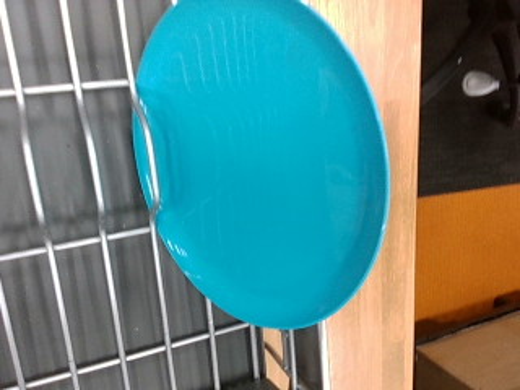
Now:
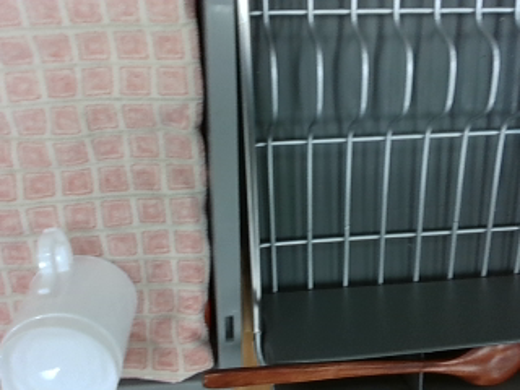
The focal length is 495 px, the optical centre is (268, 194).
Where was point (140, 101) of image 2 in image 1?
out of view
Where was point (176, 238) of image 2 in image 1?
out of view
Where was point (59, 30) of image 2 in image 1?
out of view
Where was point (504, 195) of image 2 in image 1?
[141, 310]
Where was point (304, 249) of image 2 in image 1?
out of view
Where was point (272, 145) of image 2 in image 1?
out of view
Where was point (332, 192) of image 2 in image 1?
out of view
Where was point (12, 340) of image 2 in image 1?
out of view
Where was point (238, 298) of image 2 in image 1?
out of view
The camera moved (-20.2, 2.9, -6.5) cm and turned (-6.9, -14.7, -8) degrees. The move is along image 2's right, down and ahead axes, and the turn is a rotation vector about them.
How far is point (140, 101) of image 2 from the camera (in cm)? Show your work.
Same point in image 1: out of view, so can't triangulate
Depth by eye ~ 30.3 cm
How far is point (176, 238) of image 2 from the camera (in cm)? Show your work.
Same point in image 1: out of view, so can't triangulate
Depth by eye ~ 33.3 cm
